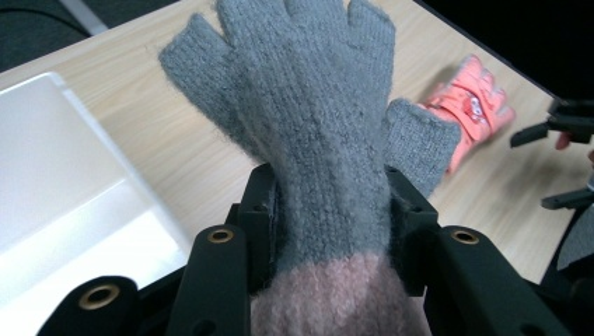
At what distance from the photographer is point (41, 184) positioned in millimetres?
247

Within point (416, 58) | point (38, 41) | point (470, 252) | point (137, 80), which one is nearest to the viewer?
point (470, 252)

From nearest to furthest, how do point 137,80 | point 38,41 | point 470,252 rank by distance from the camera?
point 470,252 < point 137,80 < point 38,41

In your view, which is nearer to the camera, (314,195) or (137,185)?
(314,195)

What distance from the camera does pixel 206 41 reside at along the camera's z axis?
93 millimetres

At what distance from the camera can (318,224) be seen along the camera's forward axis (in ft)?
0.250

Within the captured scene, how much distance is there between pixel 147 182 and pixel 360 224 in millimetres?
302

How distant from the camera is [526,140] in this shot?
1.182 ft

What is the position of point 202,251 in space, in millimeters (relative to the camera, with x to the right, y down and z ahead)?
(-20, 18, 64)

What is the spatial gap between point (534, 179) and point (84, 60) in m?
0.602

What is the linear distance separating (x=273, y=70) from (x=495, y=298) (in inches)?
2.88

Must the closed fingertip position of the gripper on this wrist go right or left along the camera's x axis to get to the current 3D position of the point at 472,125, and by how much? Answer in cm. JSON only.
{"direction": "right", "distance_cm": 20.7}

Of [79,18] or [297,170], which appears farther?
[79,18]

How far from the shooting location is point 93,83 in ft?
1.205

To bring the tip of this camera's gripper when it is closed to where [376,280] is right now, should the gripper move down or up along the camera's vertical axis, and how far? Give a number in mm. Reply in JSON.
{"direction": "down", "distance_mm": 19}

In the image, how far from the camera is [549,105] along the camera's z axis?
472 mm

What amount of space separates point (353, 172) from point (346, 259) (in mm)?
22

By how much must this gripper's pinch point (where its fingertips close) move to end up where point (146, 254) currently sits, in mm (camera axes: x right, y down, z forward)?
(-153, 74, 174)

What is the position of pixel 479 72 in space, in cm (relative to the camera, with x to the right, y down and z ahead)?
(25.1, -13.2, 41.5)

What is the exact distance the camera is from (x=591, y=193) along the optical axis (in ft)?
0.984

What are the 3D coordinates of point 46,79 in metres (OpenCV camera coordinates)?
(-0.152, -0.054, 0.183)

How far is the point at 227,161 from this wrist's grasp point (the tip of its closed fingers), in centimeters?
25.0

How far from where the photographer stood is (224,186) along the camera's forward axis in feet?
1.089

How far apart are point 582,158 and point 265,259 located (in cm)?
54.5

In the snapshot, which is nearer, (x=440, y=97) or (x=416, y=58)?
(x=440, y=97)

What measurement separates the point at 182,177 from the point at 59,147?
11.7 centimetres

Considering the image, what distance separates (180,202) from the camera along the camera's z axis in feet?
1.039
